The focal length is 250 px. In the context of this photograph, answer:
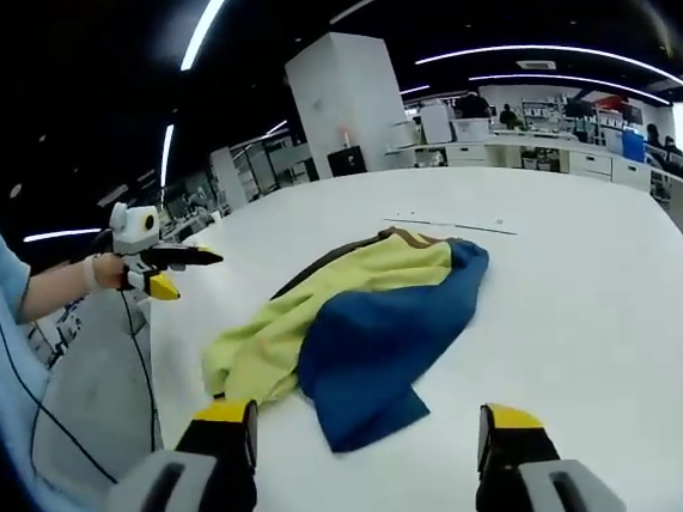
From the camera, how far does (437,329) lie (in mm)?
214

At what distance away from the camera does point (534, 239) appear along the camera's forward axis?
0.316 meters

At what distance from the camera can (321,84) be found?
8.302ft

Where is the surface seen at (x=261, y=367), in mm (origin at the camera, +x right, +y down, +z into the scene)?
(-79, 105, 217)

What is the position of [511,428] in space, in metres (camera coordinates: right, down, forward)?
(0.064, 0.064, 0.062)

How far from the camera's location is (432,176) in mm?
876

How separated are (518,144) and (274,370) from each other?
92.83 inches

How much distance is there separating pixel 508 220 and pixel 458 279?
238mm

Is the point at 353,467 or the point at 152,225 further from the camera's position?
the point at 152,225

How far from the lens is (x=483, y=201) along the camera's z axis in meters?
0.513

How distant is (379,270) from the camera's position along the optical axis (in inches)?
13.76

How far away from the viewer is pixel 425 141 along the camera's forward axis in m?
2.261

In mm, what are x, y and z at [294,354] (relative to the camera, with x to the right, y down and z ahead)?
(-46, 92, 223)

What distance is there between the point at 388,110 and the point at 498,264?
3.043 m

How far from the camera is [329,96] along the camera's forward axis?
2546 millimetres

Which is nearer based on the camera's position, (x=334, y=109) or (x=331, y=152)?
(x=334, y=109)

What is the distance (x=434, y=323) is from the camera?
21.6 cm

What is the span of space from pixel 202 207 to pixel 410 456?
586.2 centimetres

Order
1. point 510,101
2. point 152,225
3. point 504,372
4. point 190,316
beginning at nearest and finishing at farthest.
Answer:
point 504,372 → point 152,225 → point 190,316 → point 510,101

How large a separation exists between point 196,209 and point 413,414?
5.843 metres

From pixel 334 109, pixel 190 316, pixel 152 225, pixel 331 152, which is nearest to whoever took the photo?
pixel 152 225

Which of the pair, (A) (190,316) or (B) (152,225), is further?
(A) (190,316)

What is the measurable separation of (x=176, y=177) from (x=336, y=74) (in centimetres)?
417.3
